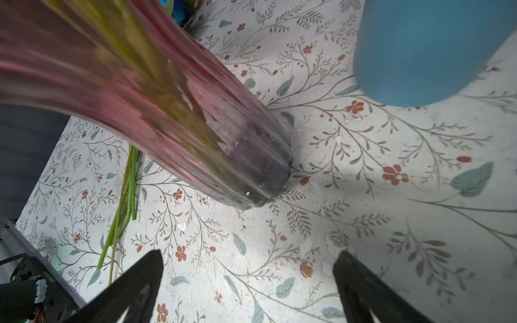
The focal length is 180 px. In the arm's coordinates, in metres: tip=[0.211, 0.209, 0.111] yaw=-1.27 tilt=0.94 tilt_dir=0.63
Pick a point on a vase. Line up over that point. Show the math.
Vase: at (101, 61)
Where the gripper would land: (292, 253)
Gap right in the picture ≈ -0.034 m
Gap up in the picture ≈ 0.072 m
Picture right, in the arm's axes = (cos(yaw), sin(yaw)) = (cos(-1.27), sin(-1.27)) = (0.296, -0.955)
Picture up, in the arm's axes = (-sin(yaw), cos(yaw)) = (0.955, 0.296)
Move = gap right × picture right + gap up × picture up = -0.034 × (0.296, -0.955) + 0.072 × (0.955, 0.296) = (0.059, 0.054) m
Target = tip + move = (0.211, 0.209) + (0.059, 0.054) = (0.270, 0.263) m
Length of the move = √(0.059² + 0.054²) = 0.080 m
Lined up already (within 0.02 m)? 0.080 ≥ 0.02, so no
